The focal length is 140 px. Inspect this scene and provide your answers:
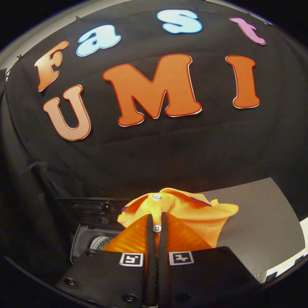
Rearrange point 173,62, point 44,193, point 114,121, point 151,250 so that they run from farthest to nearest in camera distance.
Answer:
point 44,193
point 114,121
point 173,62
point 151,250

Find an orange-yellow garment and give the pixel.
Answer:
(181, 213)

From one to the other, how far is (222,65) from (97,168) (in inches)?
36.85

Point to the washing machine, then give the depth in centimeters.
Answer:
(93,239), 57.7 centimeters

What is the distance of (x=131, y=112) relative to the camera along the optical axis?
60.4 centimetres

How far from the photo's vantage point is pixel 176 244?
81 mm

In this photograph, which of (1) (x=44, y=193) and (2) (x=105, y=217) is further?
(1) (x=44, y=193)

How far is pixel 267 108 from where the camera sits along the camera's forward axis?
0.514 metres

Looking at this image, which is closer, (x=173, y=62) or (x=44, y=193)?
(x=173, y=62)

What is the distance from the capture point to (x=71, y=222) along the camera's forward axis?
0.913 metres

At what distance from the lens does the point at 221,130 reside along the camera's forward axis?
614 millimetres

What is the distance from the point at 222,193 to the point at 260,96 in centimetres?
59.5

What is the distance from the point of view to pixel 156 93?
546 mm

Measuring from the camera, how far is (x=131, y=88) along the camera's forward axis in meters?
0.540

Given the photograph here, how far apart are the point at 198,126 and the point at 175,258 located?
0.627 m

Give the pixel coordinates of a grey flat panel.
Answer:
(260,222)

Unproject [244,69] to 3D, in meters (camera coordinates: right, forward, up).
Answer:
(0.417, 0.432, 0.460)

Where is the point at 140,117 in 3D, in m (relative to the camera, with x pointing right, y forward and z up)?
(-0.061, 0.614, 0.193)

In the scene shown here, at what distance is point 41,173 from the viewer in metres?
0.741

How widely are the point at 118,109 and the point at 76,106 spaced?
239mm
